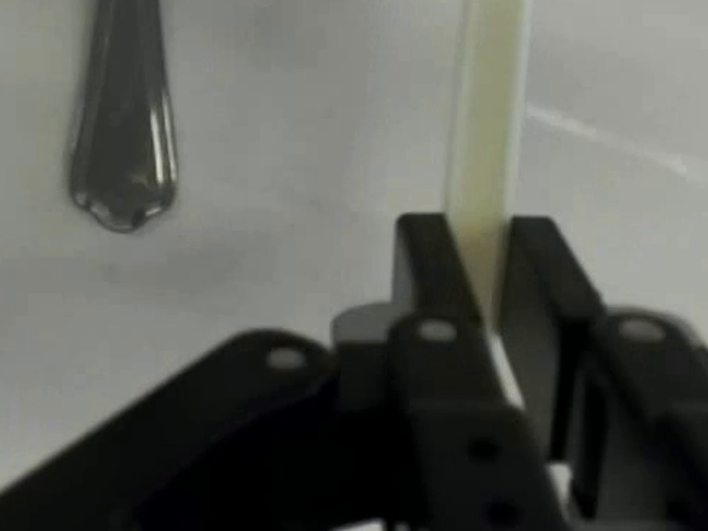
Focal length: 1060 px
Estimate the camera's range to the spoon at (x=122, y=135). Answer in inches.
7.5 inches
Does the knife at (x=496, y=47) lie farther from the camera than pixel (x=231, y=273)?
no
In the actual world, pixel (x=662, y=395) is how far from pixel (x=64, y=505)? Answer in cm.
6.2 centimetres
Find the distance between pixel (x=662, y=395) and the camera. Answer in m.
0.115 metres
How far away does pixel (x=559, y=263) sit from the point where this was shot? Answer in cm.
15.1 centimetres
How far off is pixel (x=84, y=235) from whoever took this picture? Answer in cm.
20.3 centimetres
